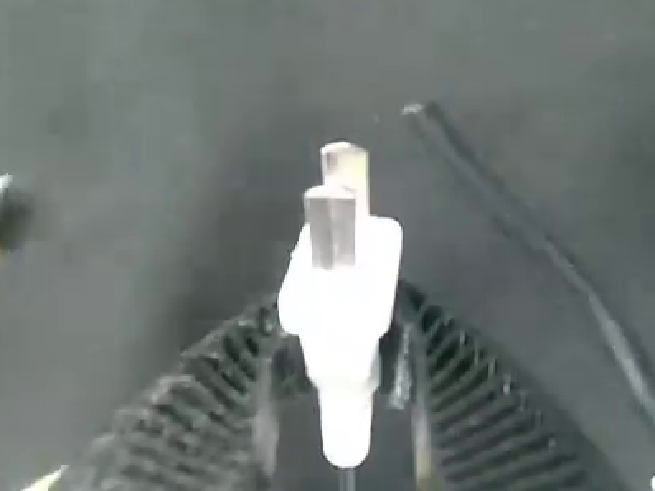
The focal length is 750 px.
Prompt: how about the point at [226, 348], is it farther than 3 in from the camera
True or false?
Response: True.

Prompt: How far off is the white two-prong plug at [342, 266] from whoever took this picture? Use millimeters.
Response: It's about 109 mm away.

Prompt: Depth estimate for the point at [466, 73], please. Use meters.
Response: The point at [466, 73] sits about 0.206 m away.

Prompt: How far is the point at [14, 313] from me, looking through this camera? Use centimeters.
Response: Roughly 25.5 cm.

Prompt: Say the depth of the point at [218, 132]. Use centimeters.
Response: About 22.5 cm.

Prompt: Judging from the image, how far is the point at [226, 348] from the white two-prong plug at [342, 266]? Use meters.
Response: Somewhere around 0.020 m.

